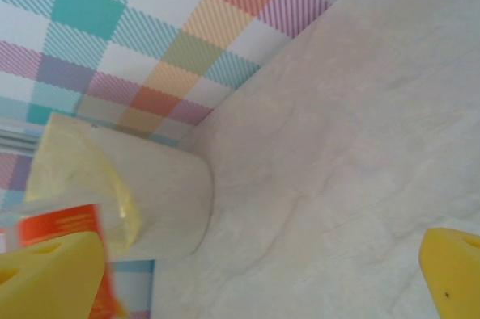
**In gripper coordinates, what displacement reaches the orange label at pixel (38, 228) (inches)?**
Shift 5.1 in left, 2.5 in down and 2.8 in forward.

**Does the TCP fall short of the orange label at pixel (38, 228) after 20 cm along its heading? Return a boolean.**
false

